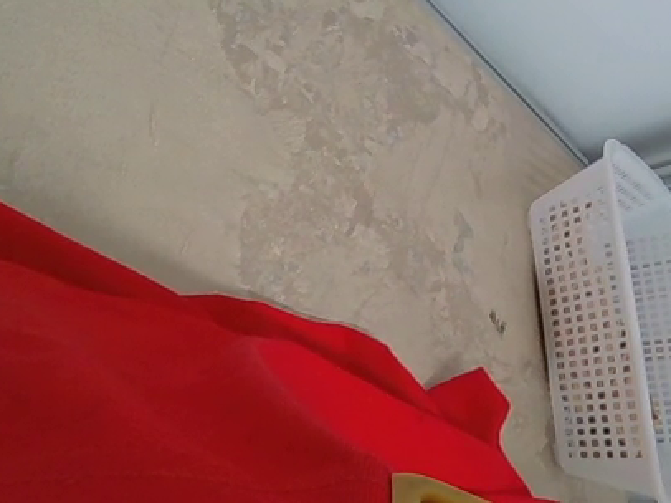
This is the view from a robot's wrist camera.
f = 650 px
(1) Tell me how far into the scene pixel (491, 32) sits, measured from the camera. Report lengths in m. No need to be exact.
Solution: 0.76 m
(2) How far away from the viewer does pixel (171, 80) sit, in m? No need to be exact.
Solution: 0.35 m
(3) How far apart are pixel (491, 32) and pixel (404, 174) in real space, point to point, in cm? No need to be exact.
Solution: 35 cm
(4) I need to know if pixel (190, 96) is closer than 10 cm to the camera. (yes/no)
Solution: No
